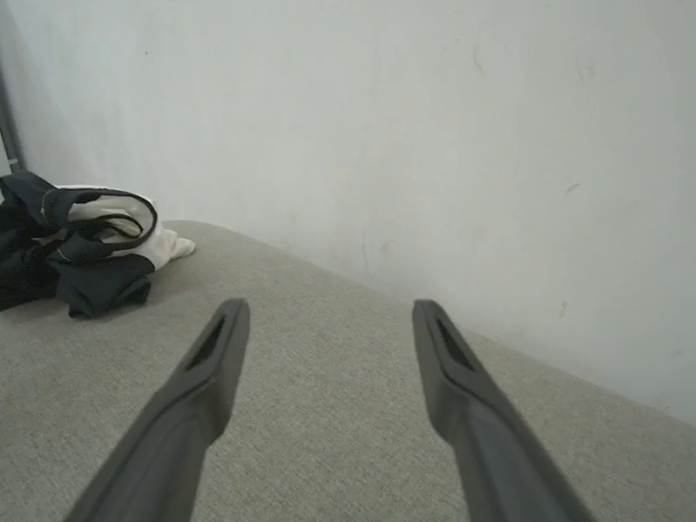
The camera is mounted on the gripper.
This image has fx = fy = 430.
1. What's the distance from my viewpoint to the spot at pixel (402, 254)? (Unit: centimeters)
About 57.5 centimeters.
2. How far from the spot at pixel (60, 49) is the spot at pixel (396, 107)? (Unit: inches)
About 37.1 inches.
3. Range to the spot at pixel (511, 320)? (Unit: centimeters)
About 50.6 centimeters.
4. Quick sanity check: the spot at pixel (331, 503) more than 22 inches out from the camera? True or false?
False.
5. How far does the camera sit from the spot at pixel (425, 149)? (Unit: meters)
About 0.503 meters.
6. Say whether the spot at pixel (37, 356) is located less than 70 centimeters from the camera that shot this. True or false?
True.
